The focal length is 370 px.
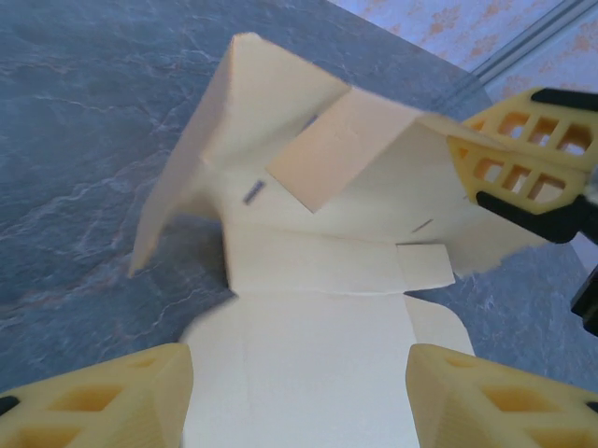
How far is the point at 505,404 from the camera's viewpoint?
0.072 meters

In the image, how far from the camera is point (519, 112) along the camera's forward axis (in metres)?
0.145

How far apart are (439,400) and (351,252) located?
0.183 meters

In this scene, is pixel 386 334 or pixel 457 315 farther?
pixel 457 315

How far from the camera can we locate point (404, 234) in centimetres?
27.4

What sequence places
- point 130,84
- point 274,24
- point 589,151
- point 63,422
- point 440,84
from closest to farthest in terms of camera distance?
point 63,422 < point 589,151 < point 130,84 < point 274,24 < point 440,84

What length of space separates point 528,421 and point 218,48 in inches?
11.10

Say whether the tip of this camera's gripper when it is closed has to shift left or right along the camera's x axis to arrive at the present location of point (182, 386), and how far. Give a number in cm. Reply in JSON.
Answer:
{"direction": "left", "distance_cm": 2.8}

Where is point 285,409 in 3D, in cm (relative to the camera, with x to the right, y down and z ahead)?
(-0.4, 9.2, 18.2)

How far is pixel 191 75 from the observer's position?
241 millimetres

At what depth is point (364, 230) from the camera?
252 mm

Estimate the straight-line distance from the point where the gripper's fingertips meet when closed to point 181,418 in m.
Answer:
0.031

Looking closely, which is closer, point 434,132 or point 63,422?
point 63,422

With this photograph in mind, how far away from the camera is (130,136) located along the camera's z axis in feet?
0.641

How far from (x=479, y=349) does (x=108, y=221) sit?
0.969ft

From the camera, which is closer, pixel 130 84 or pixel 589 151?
pixel 589 151

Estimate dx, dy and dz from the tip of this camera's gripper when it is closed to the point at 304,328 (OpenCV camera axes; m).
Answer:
(0.004, 0.024, 0.116)

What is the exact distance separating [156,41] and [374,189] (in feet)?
0.554

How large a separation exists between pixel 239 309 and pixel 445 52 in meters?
0.622

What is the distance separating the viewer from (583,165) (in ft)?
0.407

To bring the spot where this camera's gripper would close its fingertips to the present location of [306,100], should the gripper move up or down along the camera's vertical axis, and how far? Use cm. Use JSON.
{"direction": "up", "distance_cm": 7.8}

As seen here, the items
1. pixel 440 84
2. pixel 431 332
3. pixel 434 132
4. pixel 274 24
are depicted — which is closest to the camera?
pixel 434 132

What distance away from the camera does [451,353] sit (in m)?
0.084

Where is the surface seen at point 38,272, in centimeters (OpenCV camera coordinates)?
(-10.2, 1.9, 14.5)

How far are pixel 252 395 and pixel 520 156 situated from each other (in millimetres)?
156

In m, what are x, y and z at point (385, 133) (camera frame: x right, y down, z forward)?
(0.030, -0.031, 0.122)

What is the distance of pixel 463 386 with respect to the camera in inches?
2.69
